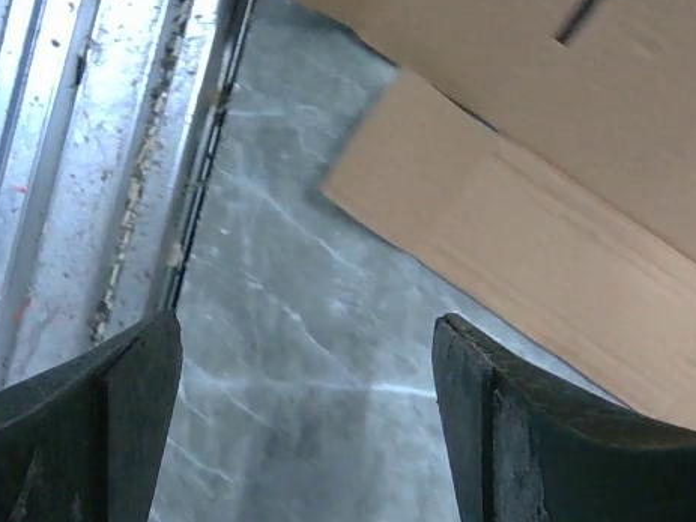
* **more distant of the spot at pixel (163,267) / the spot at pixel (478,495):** the spot at pixel (163,267)
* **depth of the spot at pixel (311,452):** 197 mm
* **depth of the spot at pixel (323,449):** 197 mm
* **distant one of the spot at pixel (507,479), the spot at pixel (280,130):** the spot at pixel (280,130)
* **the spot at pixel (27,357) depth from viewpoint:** 199 mm
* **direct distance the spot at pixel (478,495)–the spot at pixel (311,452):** 90 mm
